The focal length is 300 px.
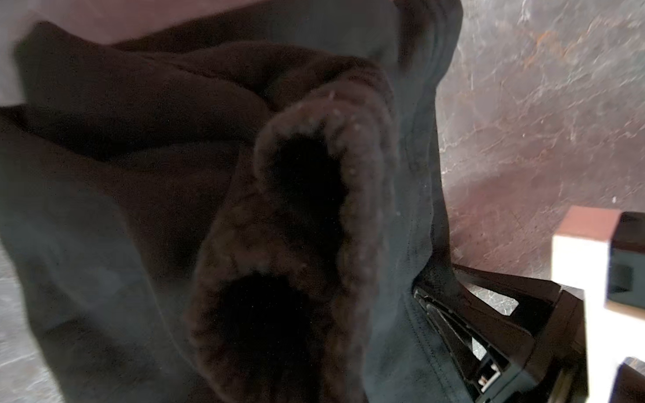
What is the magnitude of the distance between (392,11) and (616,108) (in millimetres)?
221

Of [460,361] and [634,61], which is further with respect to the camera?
[634,61]

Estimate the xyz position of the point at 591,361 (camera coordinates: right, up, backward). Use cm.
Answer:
(12.9, -7.2, -14.2)

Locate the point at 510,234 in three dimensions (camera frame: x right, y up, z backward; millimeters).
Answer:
(164, -27, -260)

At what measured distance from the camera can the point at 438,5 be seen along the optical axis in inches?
7.08

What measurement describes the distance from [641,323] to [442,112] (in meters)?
0.153

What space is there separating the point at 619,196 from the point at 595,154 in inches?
2.07

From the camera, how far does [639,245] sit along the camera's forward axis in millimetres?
115

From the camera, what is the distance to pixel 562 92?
0.779 ft

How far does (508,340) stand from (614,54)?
232mm

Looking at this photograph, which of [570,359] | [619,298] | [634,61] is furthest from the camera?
[634,61]

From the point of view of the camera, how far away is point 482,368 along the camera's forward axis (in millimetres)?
186

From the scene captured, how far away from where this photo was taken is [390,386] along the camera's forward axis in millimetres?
216

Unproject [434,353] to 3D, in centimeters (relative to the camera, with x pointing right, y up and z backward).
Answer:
(8.0, -10.2, -21.3)

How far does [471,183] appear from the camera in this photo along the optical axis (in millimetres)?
240

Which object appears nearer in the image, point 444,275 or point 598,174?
point 444,275

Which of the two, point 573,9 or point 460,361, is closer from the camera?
point 460,361

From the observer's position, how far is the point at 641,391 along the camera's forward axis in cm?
15.6

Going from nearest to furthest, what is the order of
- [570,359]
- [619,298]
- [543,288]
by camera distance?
[619,298]
[570,359]
[543,288]

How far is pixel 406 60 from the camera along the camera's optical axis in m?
0.176

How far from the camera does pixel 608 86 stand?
0.245 m

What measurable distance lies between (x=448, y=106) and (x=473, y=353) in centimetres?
16.2
